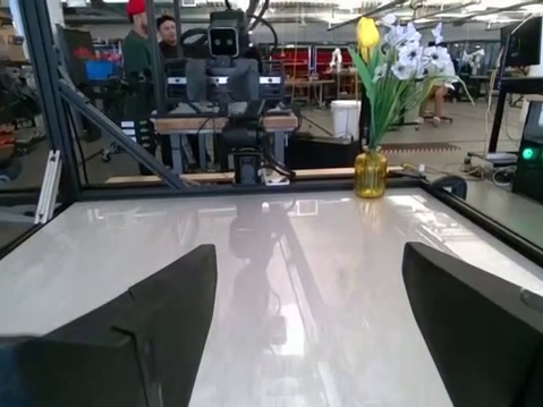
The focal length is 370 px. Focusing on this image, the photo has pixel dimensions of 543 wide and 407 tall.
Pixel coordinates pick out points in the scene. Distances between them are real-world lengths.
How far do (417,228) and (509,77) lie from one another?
12.412 ft

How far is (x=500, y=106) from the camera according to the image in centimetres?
374.9

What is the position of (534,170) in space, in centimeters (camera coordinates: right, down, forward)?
(225.2, -28.1, 313.9)

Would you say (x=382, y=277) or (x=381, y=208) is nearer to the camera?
(x=382, y=277)

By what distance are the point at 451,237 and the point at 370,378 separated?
1.075ft

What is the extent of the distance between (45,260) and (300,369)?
0.396m

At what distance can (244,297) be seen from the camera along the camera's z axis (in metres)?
0.423

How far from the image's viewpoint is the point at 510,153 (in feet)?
12.246

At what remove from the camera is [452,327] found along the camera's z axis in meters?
0.081

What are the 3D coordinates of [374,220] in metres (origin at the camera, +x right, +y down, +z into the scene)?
(0.176, 0.029, 0.631)

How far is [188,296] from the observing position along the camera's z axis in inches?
3.37

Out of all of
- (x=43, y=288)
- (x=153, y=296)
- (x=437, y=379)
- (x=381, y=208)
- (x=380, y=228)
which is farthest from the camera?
(x=381, y=208)

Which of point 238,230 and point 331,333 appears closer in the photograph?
point 331,333

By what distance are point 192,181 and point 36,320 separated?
1.379 feet

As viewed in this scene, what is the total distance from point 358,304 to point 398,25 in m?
0.447

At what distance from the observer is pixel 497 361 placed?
6.8 cm

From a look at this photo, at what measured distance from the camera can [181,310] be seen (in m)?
0.082

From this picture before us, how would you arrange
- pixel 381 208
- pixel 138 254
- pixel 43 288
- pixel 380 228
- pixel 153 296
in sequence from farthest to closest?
pixel 381 208
pixel 380 228
pixel 138 254
pixel 43 288
pixel 153 296

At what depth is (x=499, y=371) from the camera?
6.8cm

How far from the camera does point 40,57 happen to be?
2.133ft

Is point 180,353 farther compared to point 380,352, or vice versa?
point 380,352

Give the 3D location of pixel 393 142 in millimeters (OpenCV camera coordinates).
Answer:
(1681, -841, 5063)

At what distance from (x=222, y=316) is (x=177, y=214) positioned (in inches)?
12.45
